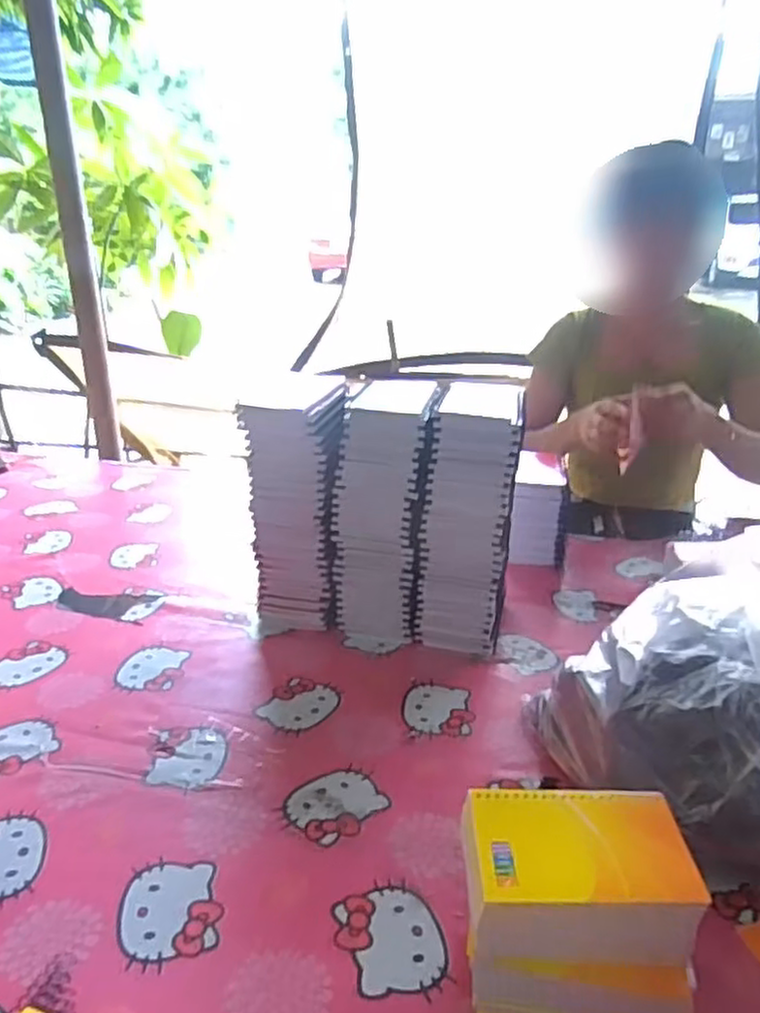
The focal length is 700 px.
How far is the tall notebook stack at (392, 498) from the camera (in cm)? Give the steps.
Edge pixels: (397, 379), (363, 647)
Physical span ≈ 32.3 cm
Span in the image = √((397 − 363)² + (647 − 379)²) = 270 px
Distance = focal length × physical span / span in the image = 700 × 32.3 / 270 = 83.7 cm
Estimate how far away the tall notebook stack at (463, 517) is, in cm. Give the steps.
Edge pixels: (481, 381), (451, 650)
Physical span ≈ 31.7 cm
Span in the image = √((481 − 451)² + (650 − 381)²) = 271 px
Distance = focal length × physical span / span in the image = 700 × 31.7 / 271 = 81.9 cm
